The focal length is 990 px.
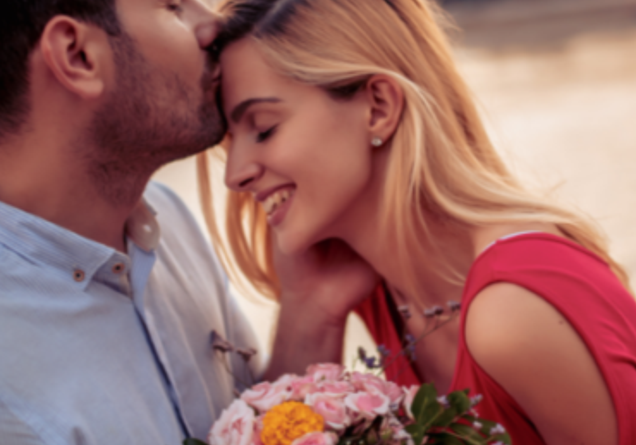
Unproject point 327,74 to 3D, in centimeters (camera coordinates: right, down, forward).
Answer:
(2, -35, 238)

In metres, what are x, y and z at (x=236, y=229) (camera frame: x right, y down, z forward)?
(-0.24, 0.02, 2.88)

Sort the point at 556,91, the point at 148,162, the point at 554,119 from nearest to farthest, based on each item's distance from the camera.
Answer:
the point at 148,162 → the point at 554,119 → the point at 556,91

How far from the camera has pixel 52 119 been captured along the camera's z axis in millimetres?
2115

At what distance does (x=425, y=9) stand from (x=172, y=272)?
0.92 m

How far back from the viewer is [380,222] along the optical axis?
2.48 metres

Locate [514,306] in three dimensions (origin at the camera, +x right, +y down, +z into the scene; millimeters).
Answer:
(391, 167, 1960)

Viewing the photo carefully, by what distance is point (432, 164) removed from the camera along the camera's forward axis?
2431mm

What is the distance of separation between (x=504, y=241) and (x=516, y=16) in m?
61.2

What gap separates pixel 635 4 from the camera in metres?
68.2

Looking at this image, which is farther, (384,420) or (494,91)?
(494,91)

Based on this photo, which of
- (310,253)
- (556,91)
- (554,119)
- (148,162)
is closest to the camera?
(148,162)

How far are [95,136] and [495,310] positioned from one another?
3.02 feet

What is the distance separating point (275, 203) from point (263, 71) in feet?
1.07

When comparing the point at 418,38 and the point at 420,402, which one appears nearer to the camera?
the point at 420,402

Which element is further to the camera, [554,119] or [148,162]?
[554,119]

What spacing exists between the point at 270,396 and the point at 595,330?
65 cm

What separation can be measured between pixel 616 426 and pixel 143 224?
1.15 metres

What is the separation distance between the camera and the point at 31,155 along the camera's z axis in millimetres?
2121

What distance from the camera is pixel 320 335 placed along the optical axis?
2637 mm

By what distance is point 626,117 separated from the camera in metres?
23.6

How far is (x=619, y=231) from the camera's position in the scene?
12661 mm

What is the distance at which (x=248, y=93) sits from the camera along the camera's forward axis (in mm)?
2434
